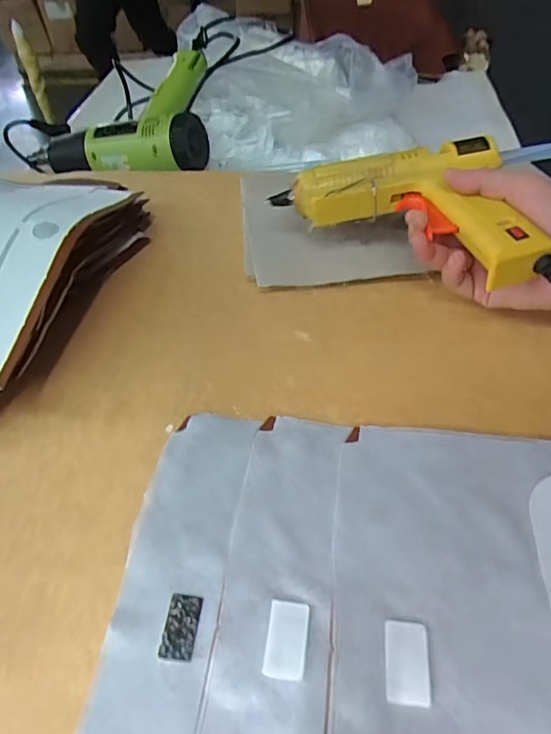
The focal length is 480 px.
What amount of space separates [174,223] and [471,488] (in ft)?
1.19

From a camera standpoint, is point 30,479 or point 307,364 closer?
point 30,479

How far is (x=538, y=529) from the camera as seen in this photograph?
255mm

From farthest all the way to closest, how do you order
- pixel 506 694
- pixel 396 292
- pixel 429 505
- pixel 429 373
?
1. pixel 396 292
2. pixel 429 373
3. pixel 429 505
4. pixel 506 694

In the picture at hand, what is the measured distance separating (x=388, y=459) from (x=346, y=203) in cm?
20.7

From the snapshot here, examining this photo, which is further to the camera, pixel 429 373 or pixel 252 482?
pixel 429 373

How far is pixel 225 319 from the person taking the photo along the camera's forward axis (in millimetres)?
388

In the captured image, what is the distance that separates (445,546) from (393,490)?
0.04 m

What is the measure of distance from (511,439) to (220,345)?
210 millimetres

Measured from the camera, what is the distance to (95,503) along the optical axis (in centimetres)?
28.5

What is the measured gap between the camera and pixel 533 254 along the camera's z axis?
0.982ft

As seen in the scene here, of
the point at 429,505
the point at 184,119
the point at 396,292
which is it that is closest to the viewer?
the point at 429,505

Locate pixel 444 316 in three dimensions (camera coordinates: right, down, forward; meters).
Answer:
(0.131, -0.040, 0.373)

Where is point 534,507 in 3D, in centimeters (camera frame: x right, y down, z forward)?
(14.2, 7.7, 26.2)

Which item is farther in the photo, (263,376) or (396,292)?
(396,292)

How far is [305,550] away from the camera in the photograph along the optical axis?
0.844ft

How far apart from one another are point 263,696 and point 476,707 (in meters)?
0.09

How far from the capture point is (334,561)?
251mm

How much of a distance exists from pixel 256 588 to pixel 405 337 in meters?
0.21

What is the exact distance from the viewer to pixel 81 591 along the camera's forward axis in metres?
0.25

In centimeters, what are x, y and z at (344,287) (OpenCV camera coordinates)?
(5.7, -6.5, 39.5)

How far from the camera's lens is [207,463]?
293 millimetres

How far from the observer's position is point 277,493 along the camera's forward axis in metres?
0.28
